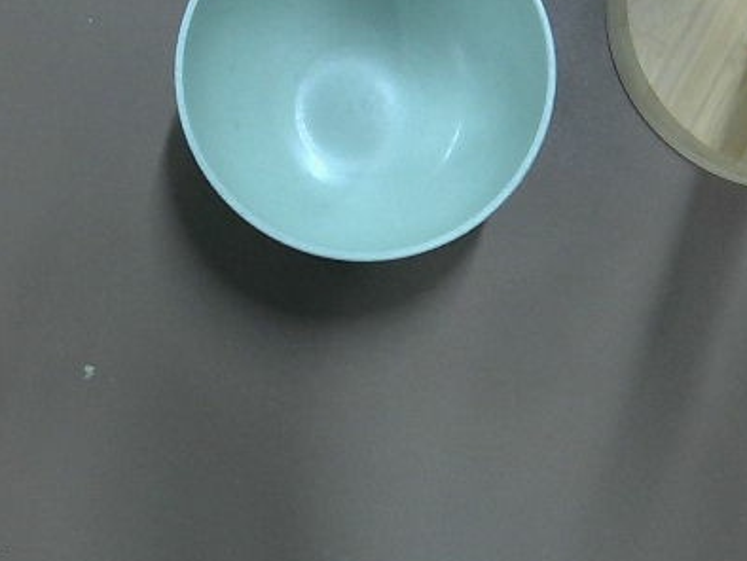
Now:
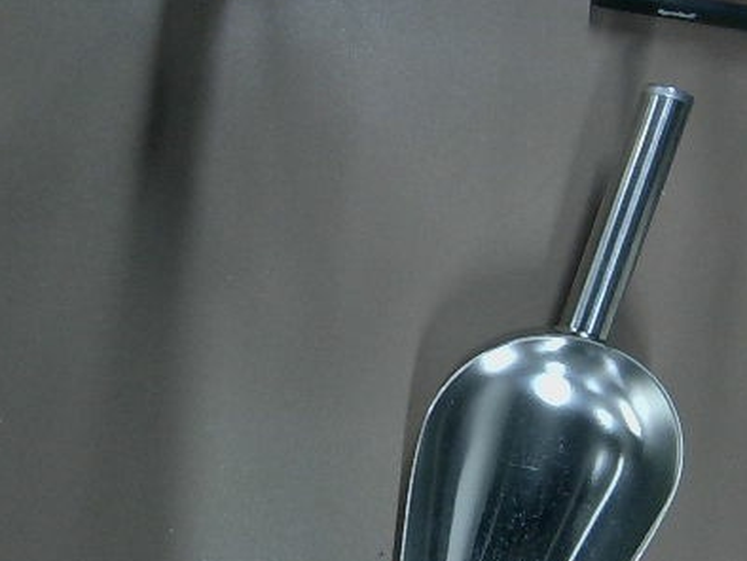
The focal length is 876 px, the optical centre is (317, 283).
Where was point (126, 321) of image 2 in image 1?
[604, 498]
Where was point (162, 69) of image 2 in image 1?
[683, 254]
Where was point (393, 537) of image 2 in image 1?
out of view
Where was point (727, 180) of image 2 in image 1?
out of view
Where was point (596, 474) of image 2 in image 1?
out of view
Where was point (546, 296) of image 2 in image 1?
out of view
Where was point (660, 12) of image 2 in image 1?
out of view
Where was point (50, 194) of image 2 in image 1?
[551, 358]
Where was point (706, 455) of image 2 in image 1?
out of view
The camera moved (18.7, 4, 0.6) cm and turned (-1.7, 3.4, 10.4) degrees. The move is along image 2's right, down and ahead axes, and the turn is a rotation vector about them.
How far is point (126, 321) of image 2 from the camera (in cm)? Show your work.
In image 1: (604, 498)
Lens distortion: small
Corrected for the turn = (604, 498) rotated by (1.7, -3.4, -10.4) degrees = (577, 418)
Parallax in x = 577 − 126 = 451 px
Pixels from centre = 577 − 317 = 260 px
Depth = (focal length × move right − pixels from centre × move ahead) ÷ parallax = (876 × 18.7 − 260 × 0.6) ÷ 451 = (16381.2 − 156) ÷ 451 = 16225.2 ÷ 451 = 36.0 cm
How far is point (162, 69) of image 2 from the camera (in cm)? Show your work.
In image 1: (683, 254)
Lens distortion: small
Corrected for the turn = (683, 254) rotated by (1.7, -3.4, -10.4) degrees = (611, 169)
Parallax in x = 611 − 162 = 449 px
Pixels from centre = 611 − 317 = 294 px
Depth = (focal length × move right − pixels from centre × move ahead) ÷ parallax = (876 × 18.7 − 294 × 0.6) ÷ 449 = (16381.2 − 176.4) ÷ 449 = 16204.8 ÷ 449 = 36.1 cm
